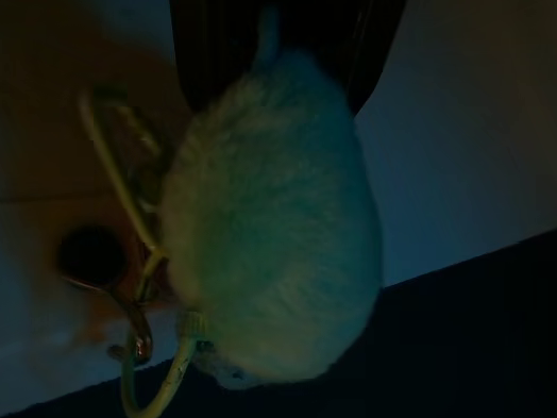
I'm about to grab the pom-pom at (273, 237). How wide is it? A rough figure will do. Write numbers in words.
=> four centimetres
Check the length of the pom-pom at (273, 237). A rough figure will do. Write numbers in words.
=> five centimetres
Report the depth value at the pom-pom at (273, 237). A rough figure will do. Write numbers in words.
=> six centimetres
